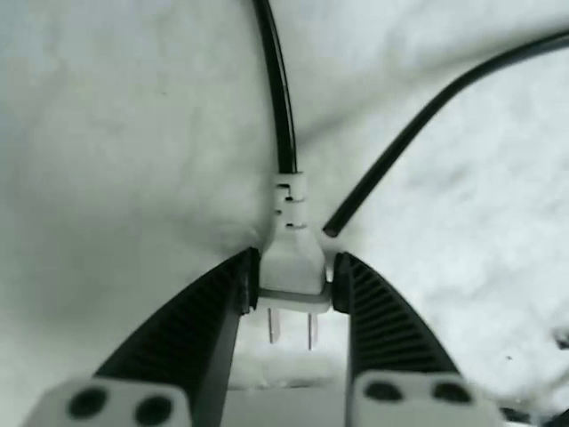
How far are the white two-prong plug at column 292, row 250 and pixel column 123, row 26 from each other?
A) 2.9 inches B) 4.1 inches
A)
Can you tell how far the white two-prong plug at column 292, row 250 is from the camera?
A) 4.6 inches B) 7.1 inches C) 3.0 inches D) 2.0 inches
A)
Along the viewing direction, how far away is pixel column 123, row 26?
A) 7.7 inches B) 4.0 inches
B)
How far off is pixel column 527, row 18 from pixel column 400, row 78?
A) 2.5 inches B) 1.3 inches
B)
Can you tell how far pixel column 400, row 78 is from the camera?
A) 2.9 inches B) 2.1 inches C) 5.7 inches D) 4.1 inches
D)
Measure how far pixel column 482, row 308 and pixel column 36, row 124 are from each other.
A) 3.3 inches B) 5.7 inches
B)
